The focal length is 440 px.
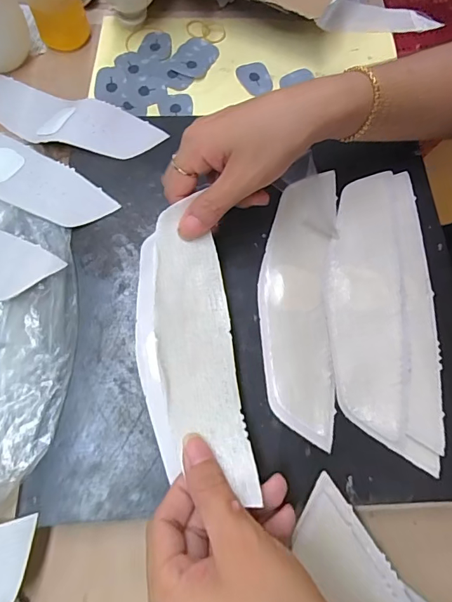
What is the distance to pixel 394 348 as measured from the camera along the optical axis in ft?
1.033

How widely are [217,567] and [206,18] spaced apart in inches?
18.37

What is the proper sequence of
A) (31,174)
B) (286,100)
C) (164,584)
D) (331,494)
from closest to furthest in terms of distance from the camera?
(164,584), (286,100), (331,494), (31,174)

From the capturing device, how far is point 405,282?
333 mm

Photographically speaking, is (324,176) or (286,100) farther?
(324,176)

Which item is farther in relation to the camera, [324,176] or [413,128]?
[324,176]

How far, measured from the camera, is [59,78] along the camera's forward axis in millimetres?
408

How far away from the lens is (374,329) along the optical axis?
1.045 ft

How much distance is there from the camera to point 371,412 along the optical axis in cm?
31.0

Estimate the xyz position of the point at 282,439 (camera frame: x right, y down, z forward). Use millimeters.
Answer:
(37, 83, 312)

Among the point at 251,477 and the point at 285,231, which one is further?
the point at 285,231

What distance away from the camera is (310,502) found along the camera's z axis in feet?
0.986

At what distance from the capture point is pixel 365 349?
314 mm

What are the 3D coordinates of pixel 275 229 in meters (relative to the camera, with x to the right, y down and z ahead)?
(0.039, -0.060, 0.344)

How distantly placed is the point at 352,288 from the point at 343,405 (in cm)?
7.9

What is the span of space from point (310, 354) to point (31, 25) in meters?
0.417

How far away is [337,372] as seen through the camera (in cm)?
31.5

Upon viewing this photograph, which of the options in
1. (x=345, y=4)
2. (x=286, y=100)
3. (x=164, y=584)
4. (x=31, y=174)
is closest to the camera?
(x=164, y=584)

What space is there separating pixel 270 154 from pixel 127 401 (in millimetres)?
187

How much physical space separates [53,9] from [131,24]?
79 millimetres

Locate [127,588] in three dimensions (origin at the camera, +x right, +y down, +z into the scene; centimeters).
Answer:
(-6.2, 17.1, 32.2)

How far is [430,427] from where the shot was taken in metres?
0.312

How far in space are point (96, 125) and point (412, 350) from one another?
30.5 centimetres
